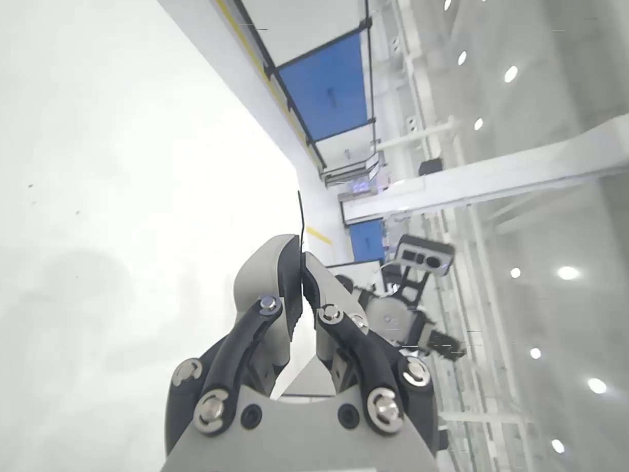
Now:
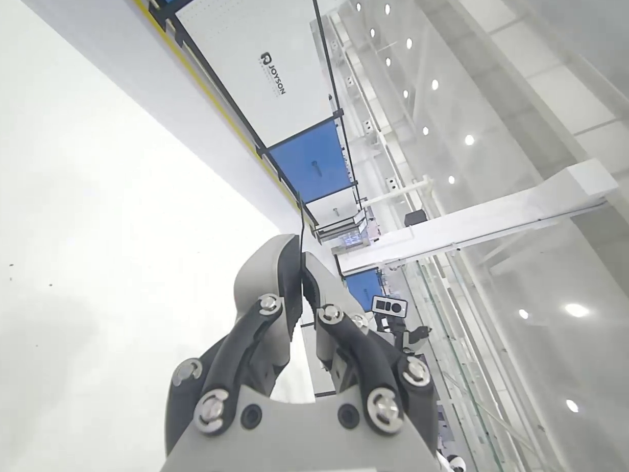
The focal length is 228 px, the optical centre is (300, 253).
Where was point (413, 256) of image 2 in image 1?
[420, 208]
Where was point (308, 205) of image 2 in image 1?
[317, 143]
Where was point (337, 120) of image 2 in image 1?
[363, 33]
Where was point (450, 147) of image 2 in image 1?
[485, 82]
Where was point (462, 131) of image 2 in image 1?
[504, 61]
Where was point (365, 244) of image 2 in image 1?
[373, 193]
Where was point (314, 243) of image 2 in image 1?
[320, 189]
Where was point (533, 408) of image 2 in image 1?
[503, 355]
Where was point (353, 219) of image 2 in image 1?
[364, 163]
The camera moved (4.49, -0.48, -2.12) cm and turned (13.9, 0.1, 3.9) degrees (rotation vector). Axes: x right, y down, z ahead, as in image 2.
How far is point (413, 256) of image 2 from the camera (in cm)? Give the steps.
Same point in image 1: (420, 208)
Lens distortion: small
Corrected for the turn = (420, 208) rotated by (-13.9, -0.1, -3.9) degrees = (415, 256)
Shift in x = 415 − 413 = 2 px, too small to triangulate
Depth ≈ 386.4 cm
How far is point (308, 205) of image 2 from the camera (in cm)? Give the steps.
Same point in image 1: (317, 143)
Lens distortion: small
Corrected for the turn = (317, 143) rotated by (-13.9, -0.1, -3.9) degrees = (310, 204)
Shift in x = 310 − 308 = 2 px, too small to triangulate
Depth ≈ 366.0 cm
